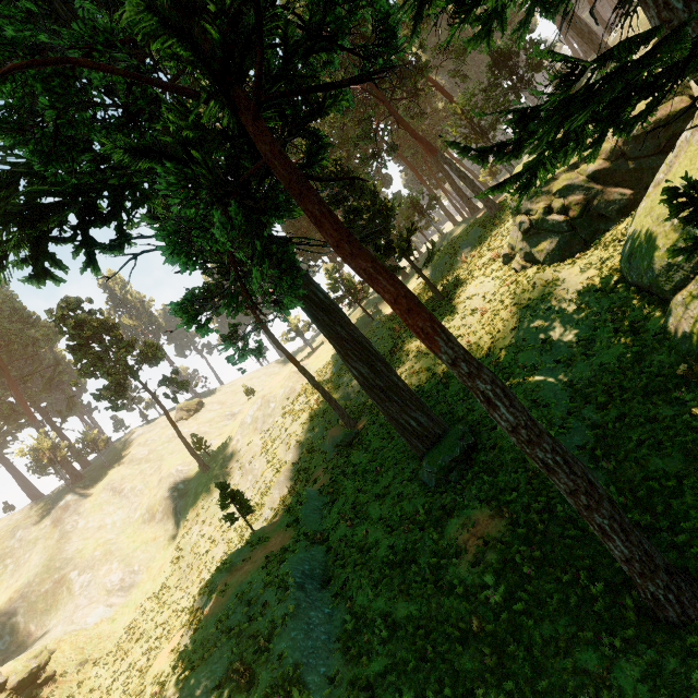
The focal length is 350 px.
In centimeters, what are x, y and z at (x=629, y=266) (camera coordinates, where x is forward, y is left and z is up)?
(1354, -1089, 319)

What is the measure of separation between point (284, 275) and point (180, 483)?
40786 mm

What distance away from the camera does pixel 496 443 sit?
14109 mm

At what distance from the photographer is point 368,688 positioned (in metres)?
10.1

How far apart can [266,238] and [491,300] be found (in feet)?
47.3

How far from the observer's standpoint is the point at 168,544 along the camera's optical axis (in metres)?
35.7

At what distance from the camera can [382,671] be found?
33.8ft

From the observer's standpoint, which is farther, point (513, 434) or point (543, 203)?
point (543, 203)

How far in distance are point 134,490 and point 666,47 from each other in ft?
186

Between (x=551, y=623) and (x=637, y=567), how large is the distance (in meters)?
2.59

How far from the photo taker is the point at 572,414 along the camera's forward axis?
1250cm

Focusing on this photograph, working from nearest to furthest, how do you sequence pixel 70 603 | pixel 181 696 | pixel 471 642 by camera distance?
pixel 471 642 < pixel 181 696 < pixel 70 603

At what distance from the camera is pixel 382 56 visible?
9.94 m

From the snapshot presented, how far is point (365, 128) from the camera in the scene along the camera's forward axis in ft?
107

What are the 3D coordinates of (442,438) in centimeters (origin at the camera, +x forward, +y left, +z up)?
(1530, -409, -395)

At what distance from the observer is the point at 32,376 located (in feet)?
222

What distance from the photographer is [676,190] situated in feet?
25.2

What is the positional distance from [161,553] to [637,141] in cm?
4775

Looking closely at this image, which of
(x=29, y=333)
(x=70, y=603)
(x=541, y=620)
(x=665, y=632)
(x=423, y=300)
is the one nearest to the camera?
(x=665, y=632)

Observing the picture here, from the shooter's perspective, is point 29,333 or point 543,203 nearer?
point 543,203

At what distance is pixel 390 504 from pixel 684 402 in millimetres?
11071

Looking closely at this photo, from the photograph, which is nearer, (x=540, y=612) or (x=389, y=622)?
(x=540, y=612)

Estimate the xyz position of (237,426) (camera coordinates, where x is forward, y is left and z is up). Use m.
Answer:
(45.72, 14.64, -10.22)
